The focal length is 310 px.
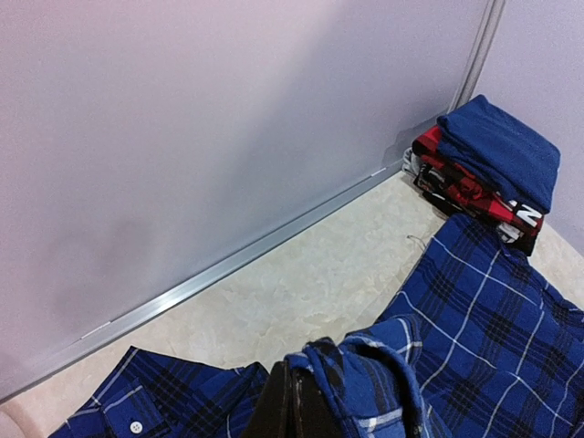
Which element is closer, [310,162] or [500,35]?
[310,162]

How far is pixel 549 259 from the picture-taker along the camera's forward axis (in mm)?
438

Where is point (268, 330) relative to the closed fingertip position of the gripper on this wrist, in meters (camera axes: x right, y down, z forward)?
(-0.024, 0.079, 0.241)

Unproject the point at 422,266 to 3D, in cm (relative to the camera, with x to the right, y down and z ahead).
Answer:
(18.0, 7.1, 38.7)

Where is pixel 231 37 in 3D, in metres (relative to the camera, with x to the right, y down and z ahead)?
(-0.045, -0.138, 0.213)

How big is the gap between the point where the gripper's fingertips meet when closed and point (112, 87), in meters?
0.204

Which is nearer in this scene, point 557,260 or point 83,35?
point 83,35

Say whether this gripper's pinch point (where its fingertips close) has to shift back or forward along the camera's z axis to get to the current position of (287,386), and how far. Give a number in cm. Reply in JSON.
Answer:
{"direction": "back", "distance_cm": 1.8}

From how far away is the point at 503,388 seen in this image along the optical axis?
281mm

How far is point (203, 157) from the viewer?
0.903 ft

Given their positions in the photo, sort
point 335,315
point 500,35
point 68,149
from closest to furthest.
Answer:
point 68,149
point 335,315
point 500,35

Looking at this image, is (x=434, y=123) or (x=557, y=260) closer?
(x=557, y=260)

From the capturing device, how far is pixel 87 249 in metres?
0.242

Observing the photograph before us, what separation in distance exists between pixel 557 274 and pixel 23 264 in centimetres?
75.9

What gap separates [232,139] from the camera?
285mm

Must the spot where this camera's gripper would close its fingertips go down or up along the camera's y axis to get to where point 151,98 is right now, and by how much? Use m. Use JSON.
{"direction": "up", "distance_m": 0.139}

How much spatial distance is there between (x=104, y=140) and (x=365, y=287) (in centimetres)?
33.4

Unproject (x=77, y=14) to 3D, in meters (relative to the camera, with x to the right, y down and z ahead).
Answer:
(-0.127, -0.120, 0.129)

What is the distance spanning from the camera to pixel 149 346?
30.3 centimetres

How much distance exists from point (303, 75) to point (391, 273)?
0.276 metres

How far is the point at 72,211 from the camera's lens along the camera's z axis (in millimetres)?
210

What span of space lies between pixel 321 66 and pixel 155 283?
11.99 inches

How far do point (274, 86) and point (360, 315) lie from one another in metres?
0.275

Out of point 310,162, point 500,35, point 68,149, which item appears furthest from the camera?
point 500,35

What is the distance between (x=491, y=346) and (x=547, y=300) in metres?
0.144

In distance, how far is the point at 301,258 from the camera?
40.5cm

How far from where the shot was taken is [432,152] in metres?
0.444
